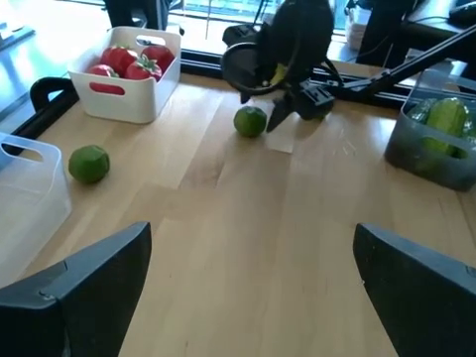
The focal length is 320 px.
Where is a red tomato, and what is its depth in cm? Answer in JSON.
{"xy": [157, 53], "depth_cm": 58.6}
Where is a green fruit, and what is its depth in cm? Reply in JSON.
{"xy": [88, 163], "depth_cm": 41.5}
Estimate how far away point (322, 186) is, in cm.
44.9
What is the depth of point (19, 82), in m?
2.282
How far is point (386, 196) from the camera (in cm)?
44.1
